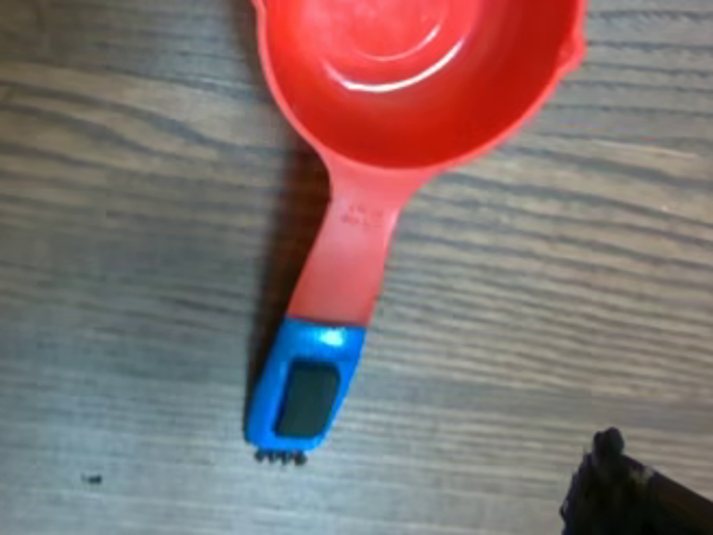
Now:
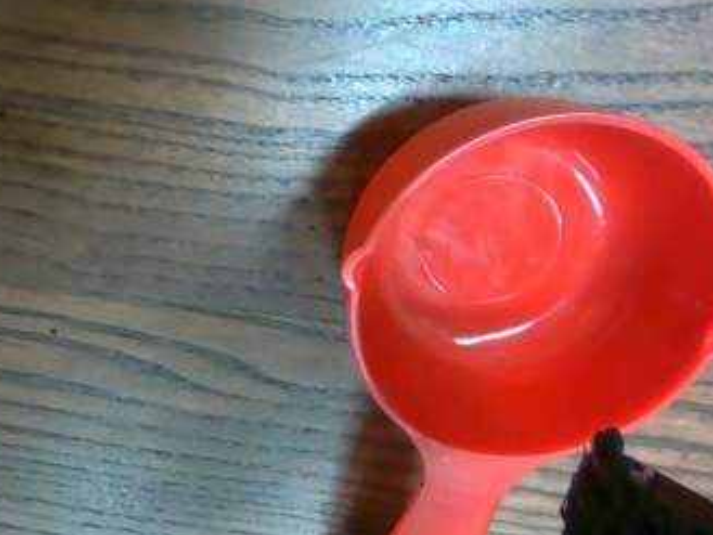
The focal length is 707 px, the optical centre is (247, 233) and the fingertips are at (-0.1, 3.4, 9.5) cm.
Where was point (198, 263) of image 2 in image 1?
[134, 29]
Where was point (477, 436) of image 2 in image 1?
[381, 155]
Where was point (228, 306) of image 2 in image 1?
[163, 70]
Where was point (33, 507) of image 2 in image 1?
out of view
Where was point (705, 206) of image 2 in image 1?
out of view
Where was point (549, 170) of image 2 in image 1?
out of view
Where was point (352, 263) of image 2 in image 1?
out of view
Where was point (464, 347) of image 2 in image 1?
[372, 96]
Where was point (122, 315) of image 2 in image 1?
[69, 80]
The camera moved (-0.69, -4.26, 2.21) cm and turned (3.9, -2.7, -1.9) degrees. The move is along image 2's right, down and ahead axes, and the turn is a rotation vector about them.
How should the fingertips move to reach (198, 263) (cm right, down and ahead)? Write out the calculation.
Match in image 1: (134, 29)
Lens distortion: small
Without the rotation = (134, 29) rotated by (-3.9, 2.7, 1.9) degrees = (175, 78)
Shift in y = 78 − 263 = -185 px
Pixels from centre = 78 − 233 = -155 px
Depth = (focal length × move down − pixels from centre × move ahead) ÷ shift = (707 × (-4.26) − (-155) × 2.21) ÷ (-185) = (-3011.82 − (-342.55)) ÷ (-185) = -2669.27 ÷ (-185) = 14.4 cm
Right of the camera = (x − centre x) × depth ÷ focal length = (198 − 247) × 14.4 ÷ 707 = -1.0 cm
Down from the camera = (y − centre y) × depth ÷ focal length = (263 − 233) × 14.4 ÷ 707 = 0.6 cm
Offset = (right, down, depth) − fingertips = (-1.0, 0.6, 14.4) − (-0.1, 3.4, 9.5) = (-0.9, -2.8, 4.9) cm
If I closed now, would that point be between the fingertips? no
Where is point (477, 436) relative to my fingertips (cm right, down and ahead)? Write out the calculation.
Match in image 1: (381, 155)
Lens distortion: small
Without the rotation = (381, 155) rotated by (-3.9, 2.7, 1.9) degrees = (417, 208)
Shift in y = 208 − 436 = -228 px
Pixels from centre = 208 − 233 = -25 px
Depth = (focal length × move down − pixels from centre × move ahead) ÷ shift = (707 × (-4.26) − (-25) × 2.21) ÷ (-228) = (-3011.82 − (-55.25)) ÷ (-228) = -2956.57 ÷ (-228) = 13.0 cm
Right of the camera = (x − centre x) × depth ÷ focal length = (477 − 247) × 13.0 ÷ 707 = 4.2 cm
Down from the camera = (y − centre y) × depth ÷ focal length = (436 − 233) × 13.0 ÷ 707 = 3.7 cm
Offset = (right, down, depth) − fingertips = (4.2, 3.7, 13.0) − (-0.1, 3.4, 9.5) = (4.3, 0.3, 3.5) cm
If I closed now, would that point be between the fingertips? no
